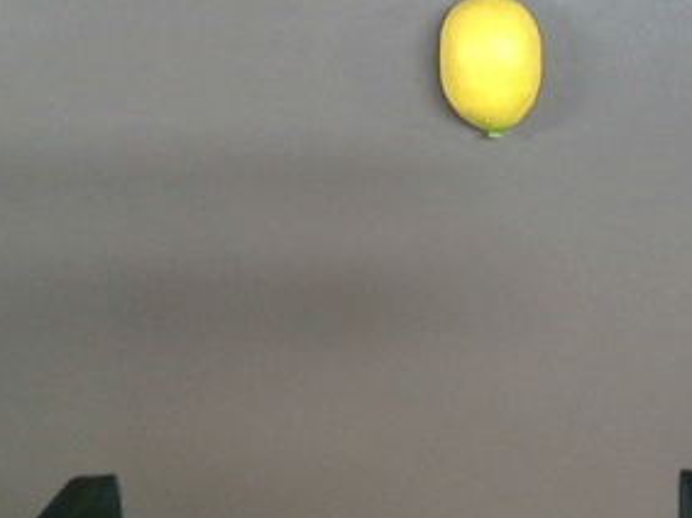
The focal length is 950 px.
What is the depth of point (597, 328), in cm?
63.8
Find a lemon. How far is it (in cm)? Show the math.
Location: (490, 40)
Edge pixels: (441, 62), (541, 62)
Size in pixels = 541 - 441 = 100 px
Real size ~ 6.1 cm
Distance = focal length * real size / size in pixels = 950 * 6.1 / 100 = 58.0 cm
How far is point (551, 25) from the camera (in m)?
0.613
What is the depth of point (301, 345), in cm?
64.4
